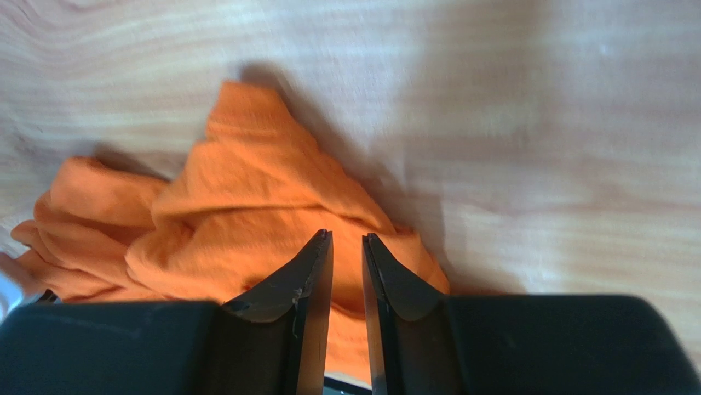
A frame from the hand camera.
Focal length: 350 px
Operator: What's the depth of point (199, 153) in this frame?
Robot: I'd say 16.9 cm.
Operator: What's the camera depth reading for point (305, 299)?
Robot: Close to 8.0 cm.
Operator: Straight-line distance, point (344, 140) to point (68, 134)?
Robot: About 20.3 cm apart.
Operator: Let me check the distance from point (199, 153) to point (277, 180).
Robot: Close to 4.1 cm.
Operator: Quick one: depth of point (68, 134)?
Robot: That's 23.7 cm.
